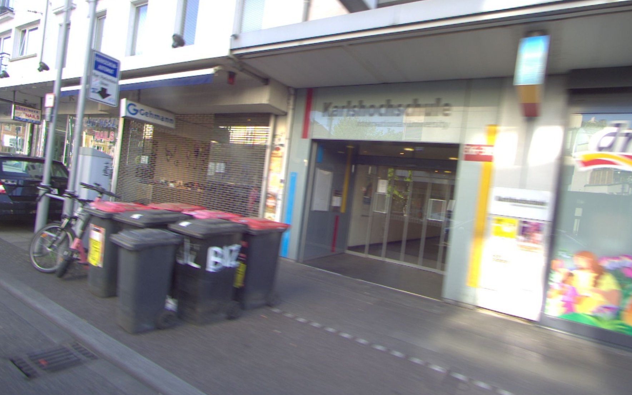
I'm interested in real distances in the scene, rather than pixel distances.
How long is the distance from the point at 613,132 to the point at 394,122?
3.00 meters

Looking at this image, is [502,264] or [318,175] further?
[318,175]

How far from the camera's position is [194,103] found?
799 cm

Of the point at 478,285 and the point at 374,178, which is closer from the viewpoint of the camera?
the point at 478,285

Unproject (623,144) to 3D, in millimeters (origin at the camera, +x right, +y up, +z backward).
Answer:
(3961, 658, -4482)

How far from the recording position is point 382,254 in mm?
9512

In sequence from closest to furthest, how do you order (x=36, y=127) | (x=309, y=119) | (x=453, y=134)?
(x=453, y=134)
(x=309, y=119)
(x=36, y=127)

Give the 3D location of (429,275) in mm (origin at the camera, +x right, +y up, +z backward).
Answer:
(2390, -1573, -7334)

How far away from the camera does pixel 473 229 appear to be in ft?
17.5

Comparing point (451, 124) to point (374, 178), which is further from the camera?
point (374, 178)

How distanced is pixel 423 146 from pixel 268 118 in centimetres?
334

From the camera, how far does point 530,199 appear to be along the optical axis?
497cm

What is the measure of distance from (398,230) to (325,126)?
6.85m

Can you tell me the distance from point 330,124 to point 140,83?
418cm

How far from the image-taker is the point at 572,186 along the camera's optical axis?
473cm

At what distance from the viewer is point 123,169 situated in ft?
35.1

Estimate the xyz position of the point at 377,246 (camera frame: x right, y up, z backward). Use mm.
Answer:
(1921, -1477, -11017)

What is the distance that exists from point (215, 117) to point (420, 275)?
5.91 m

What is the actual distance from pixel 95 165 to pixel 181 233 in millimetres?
2835

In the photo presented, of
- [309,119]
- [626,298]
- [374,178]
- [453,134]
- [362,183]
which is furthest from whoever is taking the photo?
[374,178]

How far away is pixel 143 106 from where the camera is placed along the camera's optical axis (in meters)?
8.34

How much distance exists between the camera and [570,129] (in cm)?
474

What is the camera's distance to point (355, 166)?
8.76 metres
